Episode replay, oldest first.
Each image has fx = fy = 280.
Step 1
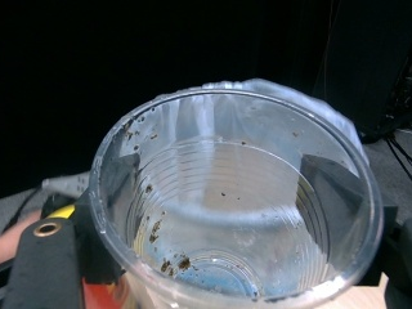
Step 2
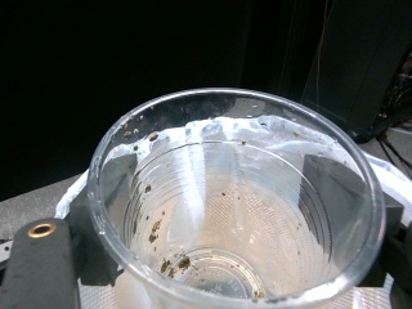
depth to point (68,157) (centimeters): 113
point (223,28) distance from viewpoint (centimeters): 130
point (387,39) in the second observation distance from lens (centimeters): 130
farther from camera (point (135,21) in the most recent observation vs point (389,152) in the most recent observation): point (389,152) in the most recent observation
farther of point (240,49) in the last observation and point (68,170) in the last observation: point (240,49) in the last observation
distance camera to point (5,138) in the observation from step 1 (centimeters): 104
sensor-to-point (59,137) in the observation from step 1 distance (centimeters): 116
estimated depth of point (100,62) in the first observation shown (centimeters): 112
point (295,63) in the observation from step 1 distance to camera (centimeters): 160
